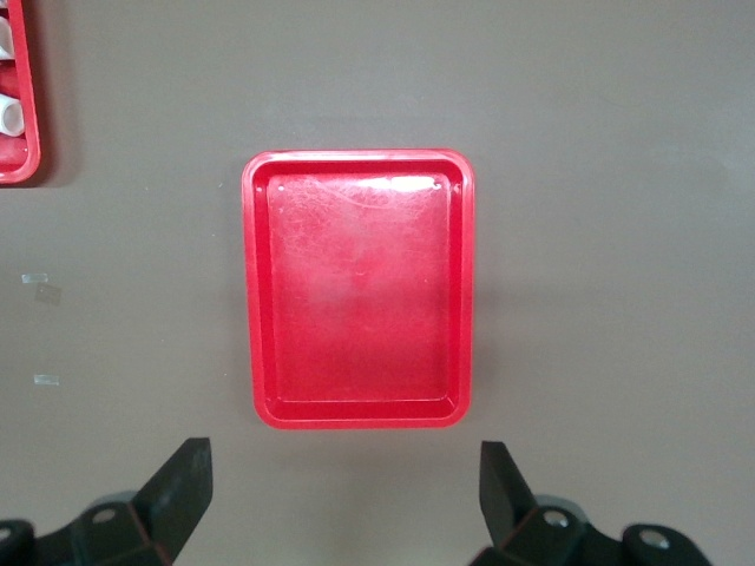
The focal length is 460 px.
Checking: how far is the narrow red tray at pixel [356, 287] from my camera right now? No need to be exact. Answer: ~56 cm
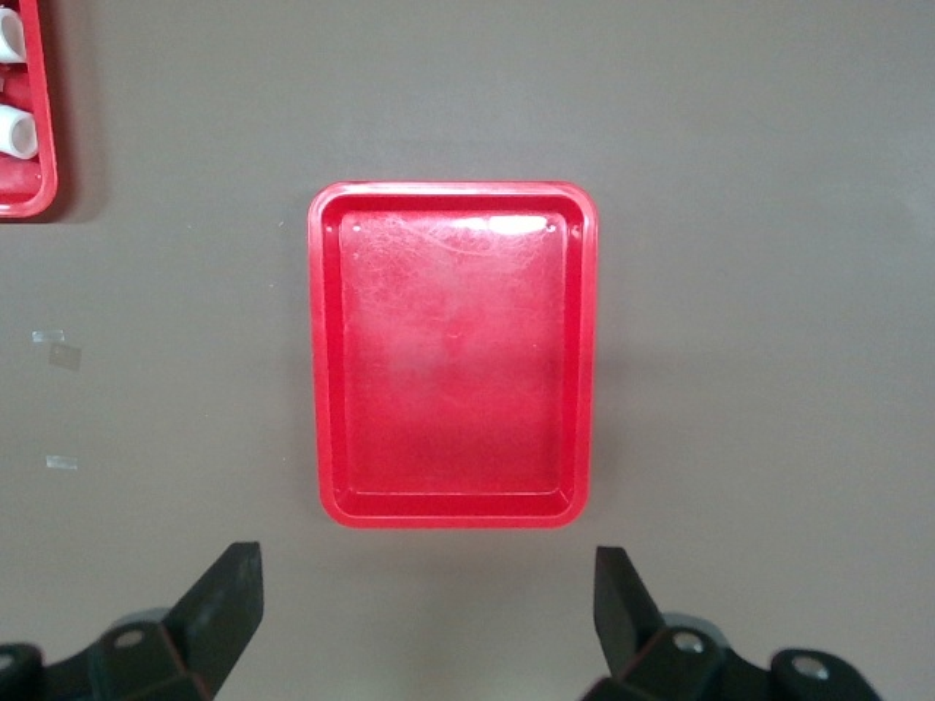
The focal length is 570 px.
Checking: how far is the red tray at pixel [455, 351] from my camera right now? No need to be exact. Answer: ~56 cm
